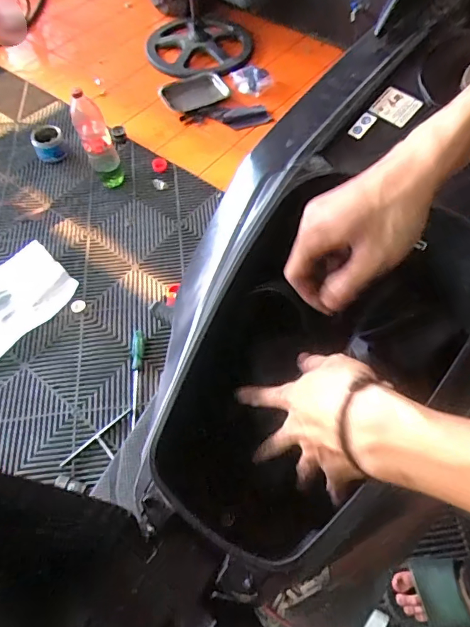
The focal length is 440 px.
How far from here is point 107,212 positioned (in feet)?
4.607

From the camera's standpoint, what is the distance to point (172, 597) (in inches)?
13.71

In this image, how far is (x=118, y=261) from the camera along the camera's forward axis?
1296 mm

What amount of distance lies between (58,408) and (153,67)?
4.967 feet

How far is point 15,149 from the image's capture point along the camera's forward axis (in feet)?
5.121

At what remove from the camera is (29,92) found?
165.0cm

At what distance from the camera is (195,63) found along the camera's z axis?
1.857 metres

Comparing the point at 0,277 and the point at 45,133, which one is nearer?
the point at 0,277

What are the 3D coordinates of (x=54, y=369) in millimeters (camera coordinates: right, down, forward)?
(-463, 144, 1126)

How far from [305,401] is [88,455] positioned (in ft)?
2.700

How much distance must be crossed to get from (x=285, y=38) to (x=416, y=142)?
7.061 ft

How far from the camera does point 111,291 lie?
1.249 metres

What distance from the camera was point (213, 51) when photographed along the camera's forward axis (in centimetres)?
176.6

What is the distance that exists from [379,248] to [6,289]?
1.190 meters

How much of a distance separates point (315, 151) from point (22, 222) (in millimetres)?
1196

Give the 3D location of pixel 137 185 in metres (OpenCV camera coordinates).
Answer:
(-0.325, -0.427, 1.456)

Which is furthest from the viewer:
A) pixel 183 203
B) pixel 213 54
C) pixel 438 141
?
pixel 213 54

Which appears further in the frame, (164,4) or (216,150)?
(164,4)

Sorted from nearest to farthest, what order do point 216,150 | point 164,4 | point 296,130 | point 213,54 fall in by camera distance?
point 296,130, point 216,150, point 213,54, point 164,4

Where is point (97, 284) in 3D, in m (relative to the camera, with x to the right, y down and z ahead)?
(-0.393, -0.084, 1.256)

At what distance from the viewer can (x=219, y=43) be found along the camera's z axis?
180.9 centimetres

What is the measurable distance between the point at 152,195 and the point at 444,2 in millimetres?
1064

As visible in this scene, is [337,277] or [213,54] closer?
[337,277]
